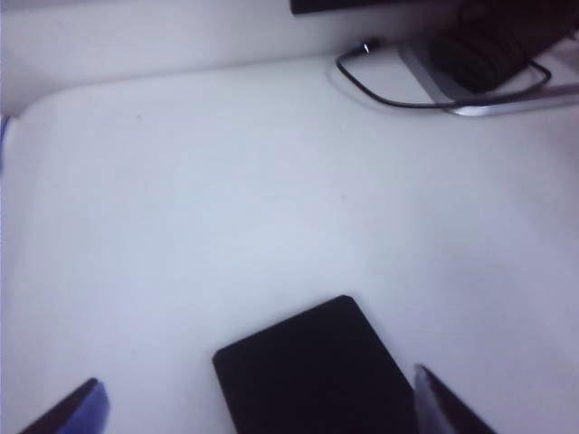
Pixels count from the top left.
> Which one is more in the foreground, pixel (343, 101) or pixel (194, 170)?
Pixel (194, 170)
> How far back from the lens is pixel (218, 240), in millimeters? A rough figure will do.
268 mm
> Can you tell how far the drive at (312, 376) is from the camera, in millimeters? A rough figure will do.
198 mm
